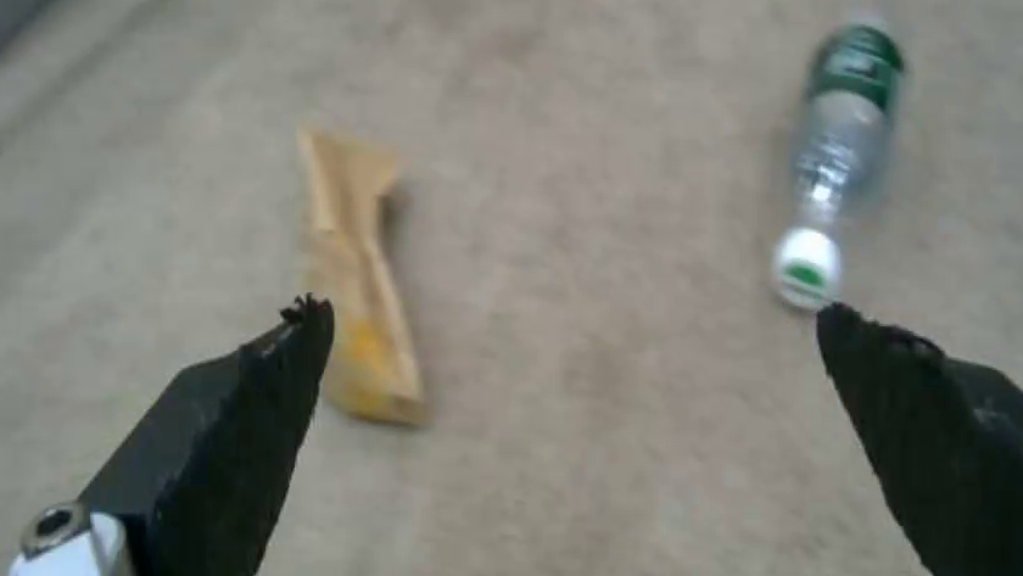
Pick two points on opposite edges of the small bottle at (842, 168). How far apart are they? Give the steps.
True size ≈ 5.3 cm
Endpoints: (794, 157), (877, 176)
Apparent size = sqrt((877 - 794)^2 + (176 - 157)^2) = 85 px
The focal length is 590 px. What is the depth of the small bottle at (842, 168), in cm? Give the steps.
Distance from the camera = focal length * true size / apparent size = 590 * 5.3 / 85 = 36.8 cm
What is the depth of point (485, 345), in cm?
37.3
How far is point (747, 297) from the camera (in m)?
0.368
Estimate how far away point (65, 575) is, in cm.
6.3
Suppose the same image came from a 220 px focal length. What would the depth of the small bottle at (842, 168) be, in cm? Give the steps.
Distance from the camera = focal length * true size / apparent size = 220 * 5.3 / 85 = 13.7 cm
